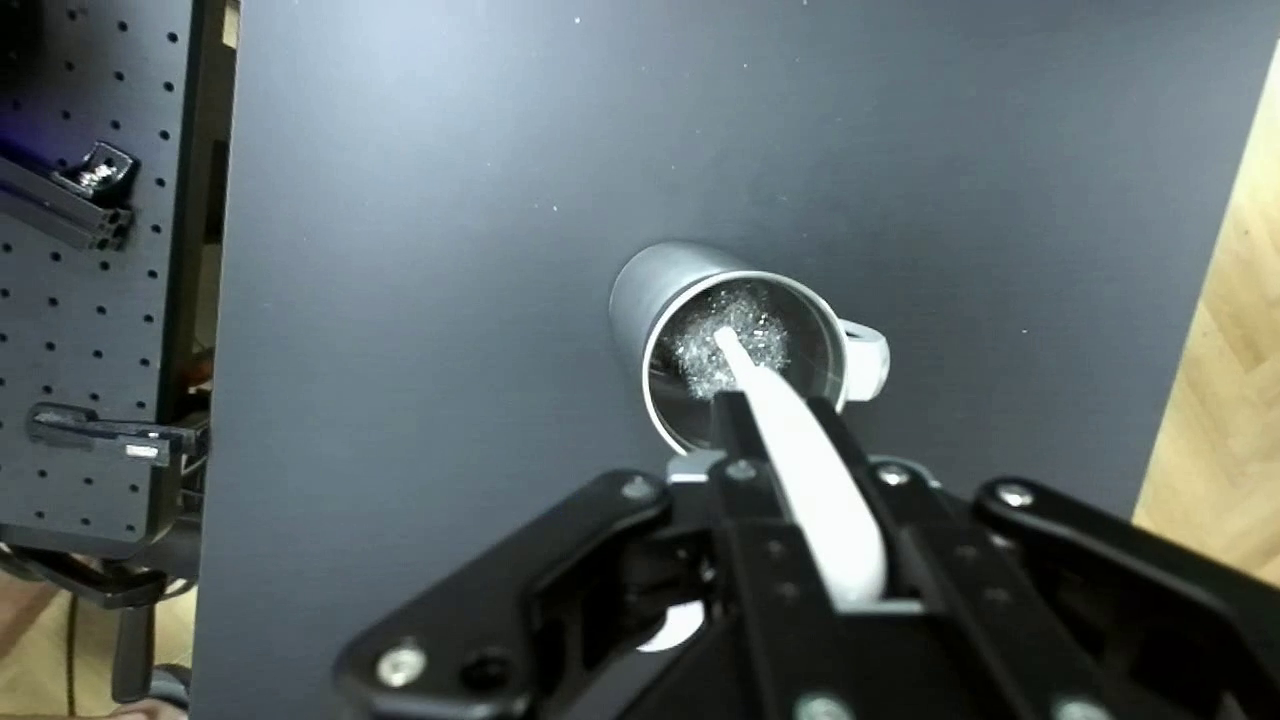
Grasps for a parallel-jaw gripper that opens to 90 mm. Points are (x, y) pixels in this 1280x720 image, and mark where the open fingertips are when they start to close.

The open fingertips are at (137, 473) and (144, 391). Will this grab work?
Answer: Yes

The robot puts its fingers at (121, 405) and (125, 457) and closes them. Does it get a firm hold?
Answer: Yes

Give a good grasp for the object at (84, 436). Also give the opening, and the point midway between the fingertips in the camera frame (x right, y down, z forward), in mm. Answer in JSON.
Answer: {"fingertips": [[113, 405], [113, 458]], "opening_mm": 37, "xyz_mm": [-357, 46, 494]}

